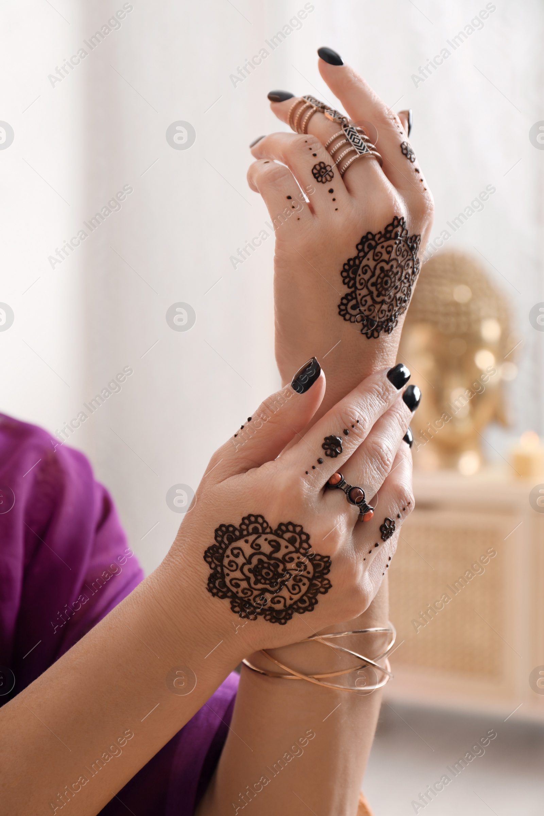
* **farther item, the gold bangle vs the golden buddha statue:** golden buddha statue
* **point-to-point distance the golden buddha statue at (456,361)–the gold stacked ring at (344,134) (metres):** 0.598
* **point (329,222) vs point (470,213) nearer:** point (329,222)
